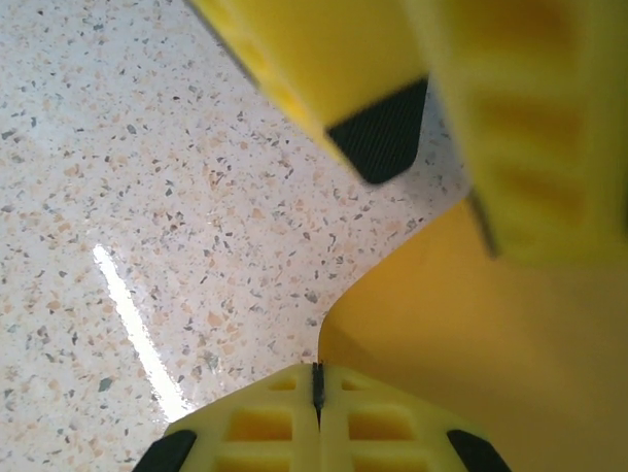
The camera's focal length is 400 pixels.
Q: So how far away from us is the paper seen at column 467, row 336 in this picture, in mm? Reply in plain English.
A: Its depth is about 124 millimetres.
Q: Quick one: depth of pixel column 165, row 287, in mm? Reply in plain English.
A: Somewhere near 136 millimetres.
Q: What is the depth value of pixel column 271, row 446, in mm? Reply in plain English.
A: Roughly 59 millimetres.
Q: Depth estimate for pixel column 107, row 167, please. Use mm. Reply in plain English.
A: Its depth is about 146 millimetres.
